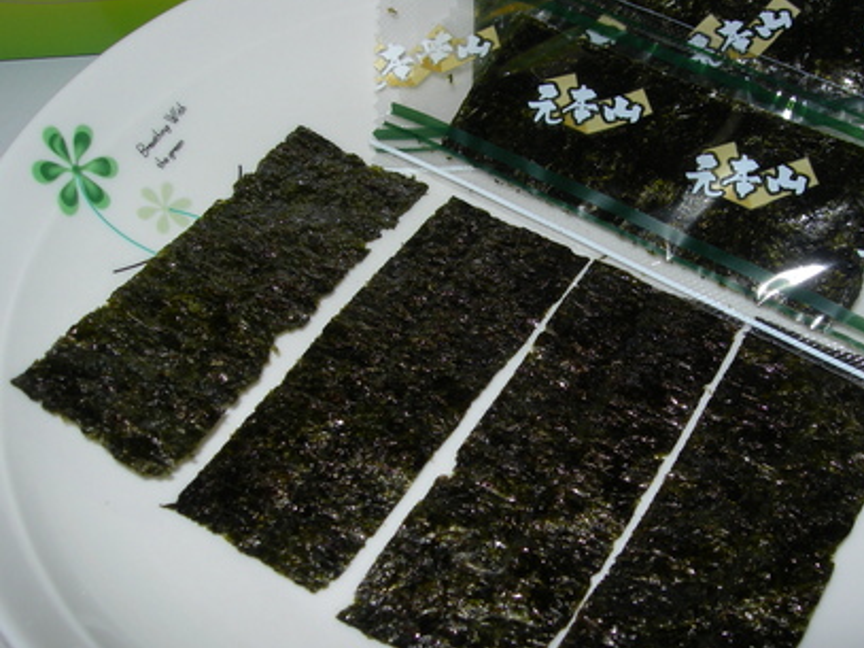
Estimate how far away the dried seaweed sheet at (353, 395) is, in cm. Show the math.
Edges: (522, 228), (249, 556)
Real span ≈ 8.4 cm
Span in pixels = √((522 − 249)² + (556 − 228)²) = 427 px
Focal length ≈ 1160 px
Depth = focal length × real span / span in pixels = 1160 × 8.4 / 427 = 22.8 cm
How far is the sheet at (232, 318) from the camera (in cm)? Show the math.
Edges: (86, 436), (381, 169)
Real span ≈ 8.3 cm
Span in pixels = √((381 − 86)² + (436 − 169)²) = 398 px
Depth = focal length × real span / span in pixels = 1160 × 8.3 / 398 = 24.2 cm
